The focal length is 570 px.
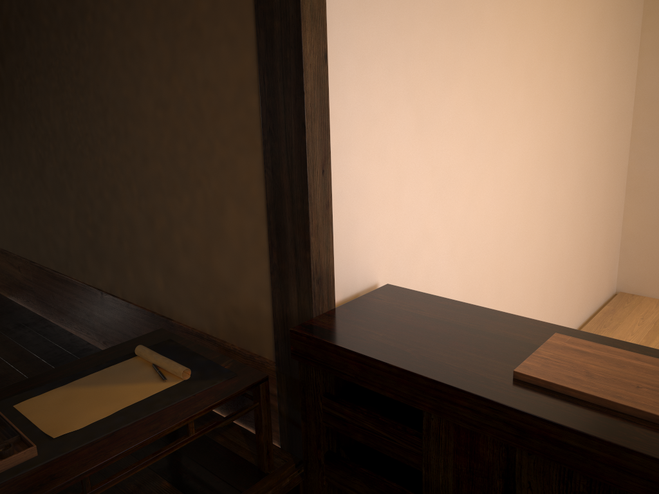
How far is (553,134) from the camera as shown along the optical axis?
3089 mm

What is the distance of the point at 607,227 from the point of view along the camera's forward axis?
13.5 ft

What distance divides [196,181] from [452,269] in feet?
3.71

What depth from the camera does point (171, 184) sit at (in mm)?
2124

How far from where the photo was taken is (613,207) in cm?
418

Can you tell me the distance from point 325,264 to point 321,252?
5 cm

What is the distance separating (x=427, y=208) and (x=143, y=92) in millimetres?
1158

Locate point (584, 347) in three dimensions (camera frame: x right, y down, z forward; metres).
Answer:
(0.64, 0.30, 1.45)

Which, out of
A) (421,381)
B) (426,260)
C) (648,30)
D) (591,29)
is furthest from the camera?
(648,30)

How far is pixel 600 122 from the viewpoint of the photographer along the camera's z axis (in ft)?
12.0

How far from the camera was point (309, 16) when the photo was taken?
61.0 inches

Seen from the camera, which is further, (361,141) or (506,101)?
(506,101)

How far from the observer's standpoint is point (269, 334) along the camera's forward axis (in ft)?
6.29

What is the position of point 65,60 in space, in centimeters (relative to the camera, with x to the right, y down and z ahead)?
(-114, -73, 247)

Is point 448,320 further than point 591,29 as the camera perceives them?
No

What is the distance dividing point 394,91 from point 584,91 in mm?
1948

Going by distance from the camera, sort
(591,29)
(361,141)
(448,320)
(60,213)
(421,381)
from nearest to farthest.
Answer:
(421,381), (448,320), (361,141), (60,213), (591,29)

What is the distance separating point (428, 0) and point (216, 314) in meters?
1.36

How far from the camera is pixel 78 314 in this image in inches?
114

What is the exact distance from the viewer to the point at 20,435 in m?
1.47

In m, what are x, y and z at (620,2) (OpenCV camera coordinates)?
(1.85, -1.46, 3.64)

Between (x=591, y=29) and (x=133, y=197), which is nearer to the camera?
(x=133, y=197)

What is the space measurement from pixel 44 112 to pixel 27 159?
37cm
